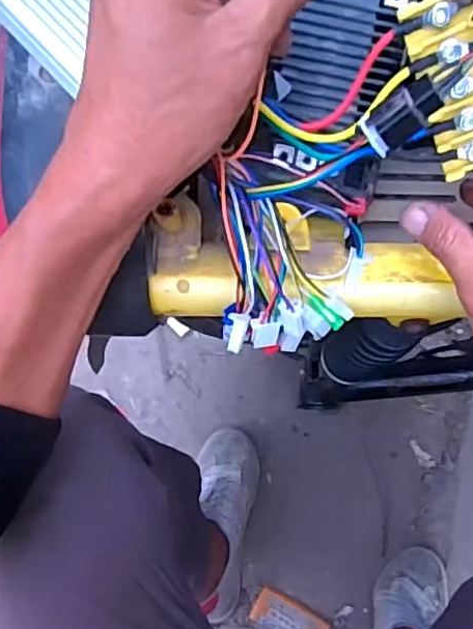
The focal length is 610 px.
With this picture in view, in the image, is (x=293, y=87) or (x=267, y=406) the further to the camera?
(x=267, y=406)

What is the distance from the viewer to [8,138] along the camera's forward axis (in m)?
0.381

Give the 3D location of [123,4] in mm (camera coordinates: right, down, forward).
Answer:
(-40, -111, 247)

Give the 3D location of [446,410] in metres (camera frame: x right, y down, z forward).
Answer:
(0.316, 0.149, 0.870)

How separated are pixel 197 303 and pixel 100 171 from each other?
11.5 centimetres

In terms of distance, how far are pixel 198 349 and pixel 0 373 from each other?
26.07 inches

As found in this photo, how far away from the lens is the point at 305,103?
14.63 inches

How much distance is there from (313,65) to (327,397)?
1.324ft

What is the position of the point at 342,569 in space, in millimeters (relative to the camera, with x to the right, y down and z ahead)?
(159, 381, 843)

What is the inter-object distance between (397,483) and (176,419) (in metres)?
0.349

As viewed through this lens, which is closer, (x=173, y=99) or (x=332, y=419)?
(x=173, y=99)

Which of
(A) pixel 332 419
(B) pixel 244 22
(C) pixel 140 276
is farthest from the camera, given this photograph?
(A) pixel 332 419

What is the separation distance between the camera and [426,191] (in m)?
0.408

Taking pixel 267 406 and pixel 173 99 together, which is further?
pixel 267 406

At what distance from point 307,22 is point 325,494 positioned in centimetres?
67.9

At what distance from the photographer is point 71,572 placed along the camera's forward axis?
410 mm

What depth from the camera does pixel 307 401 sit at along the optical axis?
68.5 centimetres

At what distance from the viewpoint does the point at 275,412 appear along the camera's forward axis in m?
0.903

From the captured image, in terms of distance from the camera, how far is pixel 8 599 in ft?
1.342

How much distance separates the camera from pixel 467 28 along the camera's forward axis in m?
0.293

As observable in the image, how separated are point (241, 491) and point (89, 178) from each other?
2.117 ft

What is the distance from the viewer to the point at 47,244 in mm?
274

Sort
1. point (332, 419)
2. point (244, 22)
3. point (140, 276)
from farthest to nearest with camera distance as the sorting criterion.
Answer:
point (332, 419)
point (140, 276)
point (244, 22)
